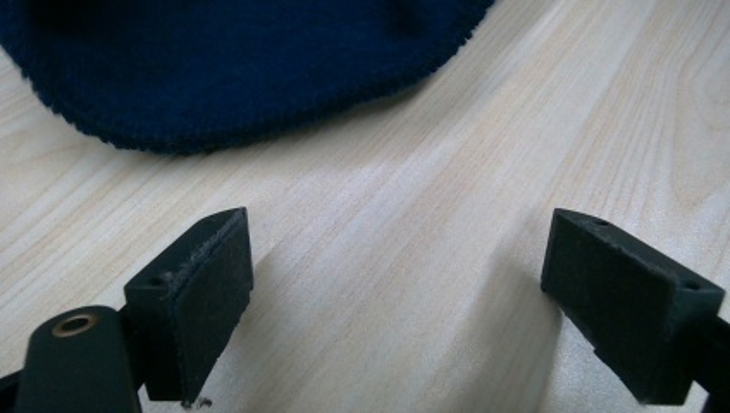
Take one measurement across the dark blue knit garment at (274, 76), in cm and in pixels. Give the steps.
Real size ≈ 12.2 cm
Opposite edges: (26, 76), (424, 76)
Apparent size = 424 − 26 = 398 px
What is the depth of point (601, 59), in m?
0.147
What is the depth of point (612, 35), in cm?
15.4
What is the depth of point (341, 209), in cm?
11.5
